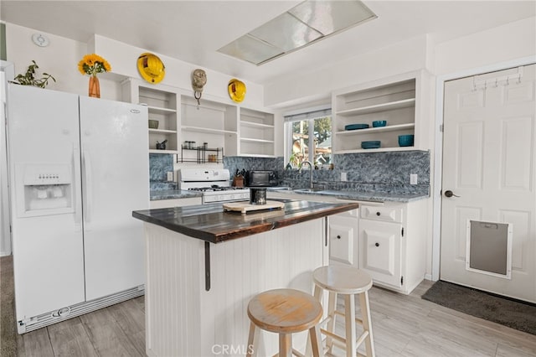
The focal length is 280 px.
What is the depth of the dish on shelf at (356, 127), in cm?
327.5
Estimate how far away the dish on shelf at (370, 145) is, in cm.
317.0
